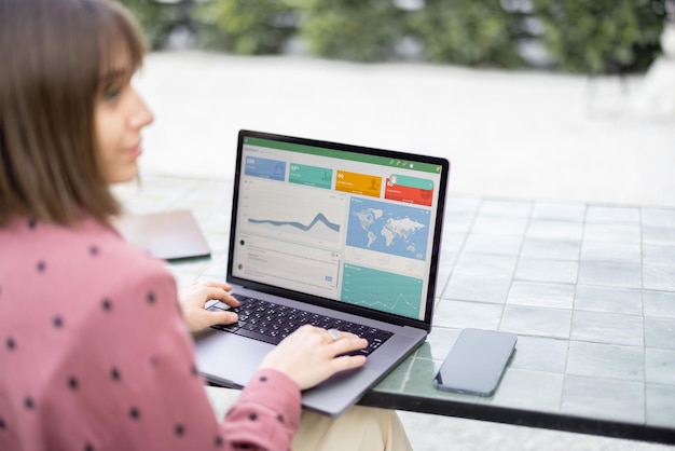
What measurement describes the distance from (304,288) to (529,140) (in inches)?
178

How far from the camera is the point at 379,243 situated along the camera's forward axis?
61.6 inches

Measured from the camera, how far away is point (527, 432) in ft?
8.55

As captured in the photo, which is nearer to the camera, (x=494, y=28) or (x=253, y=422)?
(x=253, y=422)

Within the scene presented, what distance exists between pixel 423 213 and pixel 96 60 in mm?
701

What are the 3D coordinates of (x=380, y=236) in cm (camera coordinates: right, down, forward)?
(7, 2, 156)

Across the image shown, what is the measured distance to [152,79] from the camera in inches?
308

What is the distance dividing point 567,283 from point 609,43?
6.19 metres

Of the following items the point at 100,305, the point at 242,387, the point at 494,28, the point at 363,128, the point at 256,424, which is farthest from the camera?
the point at 494,28

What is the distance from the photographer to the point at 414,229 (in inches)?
60.3

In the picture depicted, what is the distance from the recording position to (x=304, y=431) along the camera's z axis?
1434mm

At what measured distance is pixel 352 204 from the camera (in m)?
1.59

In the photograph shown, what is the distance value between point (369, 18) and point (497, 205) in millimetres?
6351

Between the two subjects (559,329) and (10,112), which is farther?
(559,329)

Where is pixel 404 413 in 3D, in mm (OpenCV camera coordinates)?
(205, 572, 2723)

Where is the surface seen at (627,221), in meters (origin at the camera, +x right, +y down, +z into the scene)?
(0.70, -0.01, 2.15)

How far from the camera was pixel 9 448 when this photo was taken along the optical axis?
1.05m

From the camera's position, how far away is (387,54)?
8680mm

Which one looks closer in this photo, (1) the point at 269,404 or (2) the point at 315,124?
(1) the point at 269,404

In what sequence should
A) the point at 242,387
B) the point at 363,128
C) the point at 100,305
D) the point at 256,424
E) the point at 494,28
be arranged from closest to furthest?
the point at 100,305 → the point at 256,424 → the point at 242,387 → the point at 363,128 → the point at 494,28

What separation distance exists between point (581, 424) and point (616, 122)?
5408 millimetres

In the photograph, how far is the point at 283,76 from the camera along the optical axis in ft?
26.1

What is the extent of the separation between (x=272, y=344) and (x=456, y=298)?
17.0 inches
